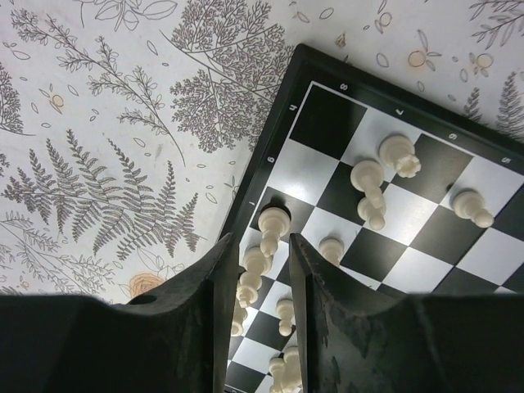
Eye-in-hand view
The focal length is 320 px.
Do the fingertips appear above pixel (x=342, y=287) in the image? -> Yes.
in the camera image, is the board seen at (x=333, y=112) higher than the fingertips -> Yes.
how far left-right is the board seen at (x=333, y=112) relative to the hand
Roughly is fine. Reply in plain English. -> The lateral move that lines the hand up with the board is 4 centimetres right.
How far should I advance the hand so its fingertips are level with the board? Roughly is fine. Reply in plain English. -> The forward distance from the fingertips along the gripper's axis to the board is 6 centimetres.
